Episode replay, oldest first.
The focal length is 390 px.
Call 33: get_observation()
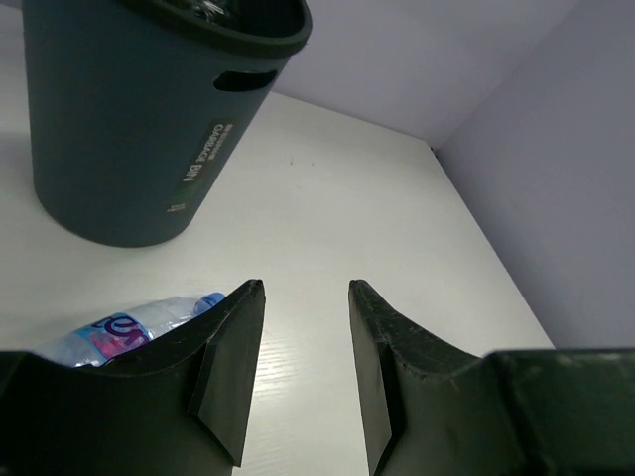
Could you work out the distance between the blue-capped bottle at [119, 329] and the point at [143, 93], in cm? About 15.8 centimeters.
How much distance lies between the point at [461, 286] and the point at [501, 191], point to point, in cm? About 33.0 centimeters.
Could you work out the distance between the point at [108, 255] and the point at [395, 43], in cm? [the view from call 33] About 62.7 centimeters.
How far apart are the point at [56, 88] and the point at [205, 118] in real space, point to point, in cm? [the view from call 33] About 9.8 centimeters.
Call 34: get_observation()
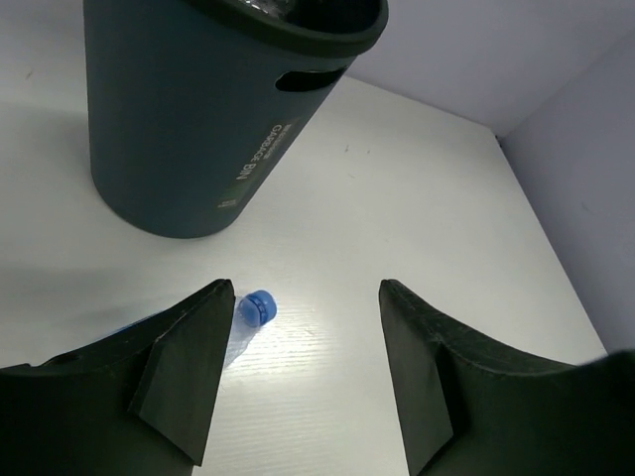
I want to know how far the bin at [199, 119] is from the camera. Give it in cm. About 24.4 centimeters.
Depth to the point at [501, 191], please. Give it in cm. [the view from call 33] About 86.5 centimeters.
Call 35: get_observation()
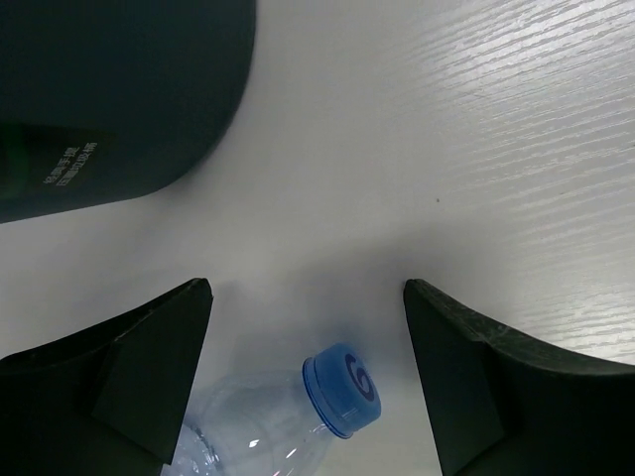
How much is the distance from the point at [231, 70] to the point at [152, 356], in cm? About 10.4 centimeters.
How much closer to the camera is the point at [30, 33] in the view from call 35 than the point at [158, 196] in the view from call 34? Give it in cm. 24.0 centimeters.
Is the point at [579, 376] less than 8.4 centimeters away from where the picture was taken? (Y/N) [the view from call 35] Y.
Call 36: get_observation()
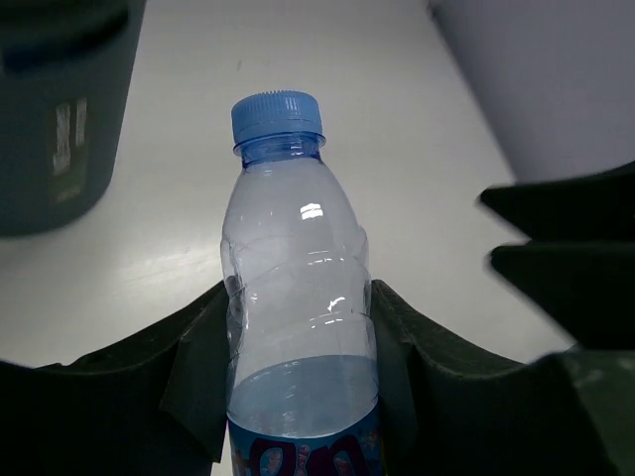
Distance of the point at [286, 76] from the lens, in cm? About 54.5 centimeters.
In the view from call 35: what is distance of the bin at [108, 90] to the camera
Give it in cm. About 9.9 centimeters.
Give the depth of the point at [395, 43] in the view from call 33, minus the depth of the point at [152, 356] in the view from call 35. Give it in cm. 62.2 centimeters.
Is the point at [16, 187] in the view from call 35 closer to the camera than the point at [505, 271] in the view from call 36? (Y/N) Y.
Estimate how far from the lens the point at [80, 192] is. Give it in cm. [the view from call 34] About 35.3 centimeters.
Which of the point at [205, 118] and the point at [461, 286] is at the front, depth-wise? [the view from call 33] The point at [205, 118].
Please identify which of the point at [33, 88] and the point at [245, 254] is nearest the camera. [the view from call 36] The point at [245, 254].
